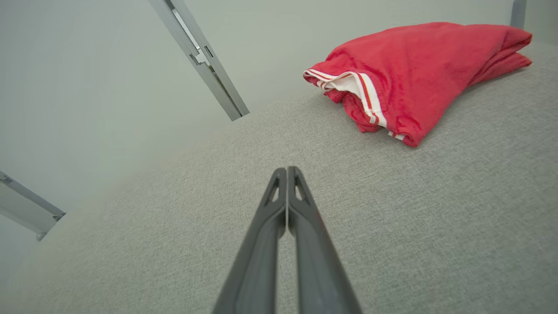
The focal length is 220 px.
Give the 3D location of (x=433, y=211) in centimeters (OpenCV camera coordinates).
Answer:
(12.2, 4.3, 16.5)

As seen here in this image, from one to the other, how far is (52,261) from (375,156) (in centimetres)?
55.5

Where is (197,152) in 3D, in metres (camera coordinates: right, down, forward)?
(-0.154, -0.006, 0.412)

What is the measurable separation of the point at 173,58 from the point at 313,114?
0.553 m

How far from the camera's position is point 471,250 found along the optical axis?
140mm

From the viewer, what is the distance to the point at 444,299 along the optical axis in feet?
0.431

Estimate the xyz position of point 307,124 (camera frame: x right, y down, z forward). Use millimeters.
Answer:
(44, -46, 313)

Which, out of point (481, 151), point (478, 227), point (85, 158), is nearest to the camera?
point (478, 227)

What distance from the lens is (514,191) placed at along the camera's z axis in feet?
0.495

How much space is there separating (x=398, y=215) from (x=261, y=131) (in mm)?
239

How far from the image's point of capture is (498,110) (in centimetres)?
20.0

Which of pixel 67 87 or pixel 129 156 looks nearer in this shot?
pixel 67 87

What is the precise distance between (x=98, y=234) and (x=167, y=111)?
504mm

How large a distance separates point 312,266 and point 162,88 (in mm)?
798

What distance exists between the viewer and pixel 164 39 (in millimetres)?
625

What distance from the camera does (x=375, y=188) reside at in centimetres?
19.8

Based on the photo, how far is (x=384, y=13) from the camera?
635mm

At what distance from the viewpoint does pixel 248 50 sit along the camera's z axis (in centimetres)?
66.6

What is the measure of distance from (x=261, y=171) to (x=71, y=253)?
0.369 m

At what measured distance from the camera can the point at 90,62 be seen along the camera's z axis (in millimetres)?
636

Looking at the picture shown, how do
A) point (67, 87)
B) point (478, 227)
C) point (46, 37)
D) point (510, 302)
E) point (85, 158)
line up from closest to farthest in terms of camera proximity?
point (510, 302) → point (478, 227) → point (46, 37) → point (67, 87) → point (85, 158)

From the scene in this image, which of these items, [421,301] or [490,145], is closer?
[421,301]

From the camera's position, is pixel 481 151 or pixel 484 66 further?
pixel 484 66
